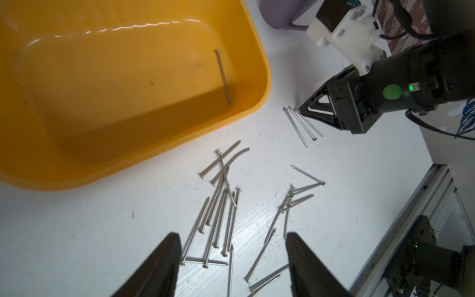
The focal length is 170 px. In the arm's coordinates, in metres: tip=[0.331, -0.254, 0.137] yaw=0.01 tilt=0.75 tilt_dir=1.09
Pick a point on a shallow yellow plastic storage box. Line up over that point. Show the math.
Shallow yellow plastic storage box: at (112, 89)
Going straight down, the gripper lands at: (195, 205)
Error right in the picture: about -0.097 m
Error up in the picture: about 0.123 m
Picture right, in the arm's axes = (cos(yaw), sin(yaw)) = (cos(0.01), sin(0.01)) = (1.000, 0.010)
Picture up, in the arm's axes = (-sin(yaw), cos(yaw)) = (-0.010, 1.000)
Move = error right * picture right + error up * picture up = -0.097 * (1.000, 0.010) + 0.123 * (-0.010, 1.000) = (-0.098, 0.122) m
Target = tip + move = (0.331, -0.254) + (-0.098, 0.122) = (0.233, -0.132) m
Distance to move = sqrt((-0.098)^2 + 0.122^2) = 0.156 m
Lined up before the move (within 0.02 m)? 0.156 >= 0.02, so no
